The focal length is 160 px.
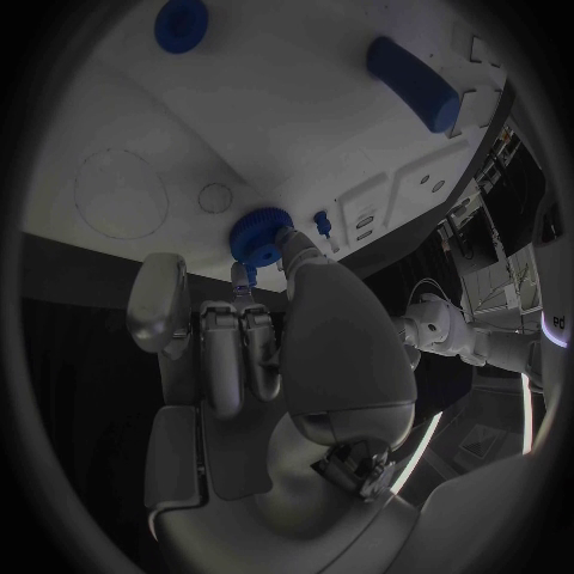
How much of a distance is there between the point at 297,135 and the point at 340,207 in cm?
9.1

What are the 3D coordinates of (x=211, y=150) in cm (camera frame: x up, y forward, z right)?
(5.6, 6.7, -3.7)

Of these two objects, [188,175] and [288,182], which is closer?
[188,175]

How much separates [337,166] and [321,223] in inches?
1.94

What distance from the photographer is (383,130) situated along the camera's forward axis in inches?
3.13

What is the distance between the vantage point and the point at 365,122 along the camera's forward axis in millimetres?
62

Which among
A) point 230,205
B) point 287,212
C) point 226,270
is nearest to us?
point 230,205

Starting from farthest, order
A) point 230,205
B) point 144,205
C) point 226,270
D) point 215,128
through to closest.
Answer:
point 226,270, point 230,205, point 144,205, point 215,128

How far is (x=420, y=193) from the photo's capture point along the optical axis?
0.149 metres

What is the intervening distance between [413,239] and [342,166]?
1.409ft

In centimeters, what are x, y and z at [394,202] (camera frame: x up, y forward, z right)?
(7.9, 15.5, 13.1)

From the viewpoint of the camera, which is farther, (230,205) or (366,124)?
(230,205)

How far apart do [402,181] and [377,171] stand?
0.036 metres

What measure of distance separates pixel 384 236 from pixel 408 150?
0.196 metres

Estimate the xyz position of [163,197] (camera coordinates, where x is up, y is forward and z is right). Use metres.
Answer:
(0.042, 0.076, -0.072)

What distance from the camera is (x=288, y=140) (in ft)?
0.218

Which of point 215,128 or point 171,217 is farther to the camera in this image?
point 171,217

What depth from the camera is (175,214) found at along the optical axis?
0.294 ft

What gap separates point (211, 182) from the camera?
83 millimetres

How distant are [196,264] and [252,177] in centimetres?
10.1

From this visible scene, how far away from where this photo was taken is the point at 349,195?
0.432 ft

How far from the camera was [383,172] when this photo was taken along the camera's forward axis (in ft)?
0.386

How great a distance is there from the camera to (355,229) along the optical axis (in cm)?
18.4
